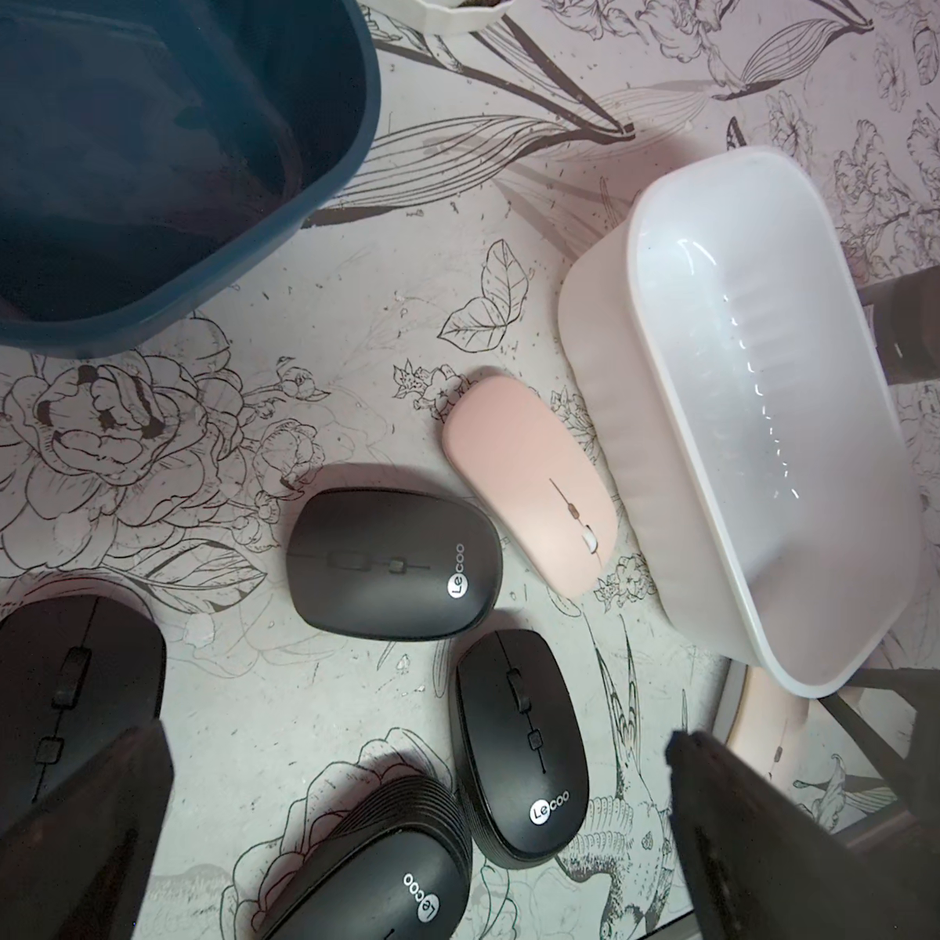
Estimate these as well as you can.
* **the pink mouse distance (gripper tips):** 16.7 cm
* **the dark blue storage box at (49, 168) up/down from approach axis (gripper frame):** Up by 9.1 cm
* **left-right and up-down from the gripper axis to the white plastic tub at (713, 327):** Right by 18.7 cm, then up by 0.8 cm
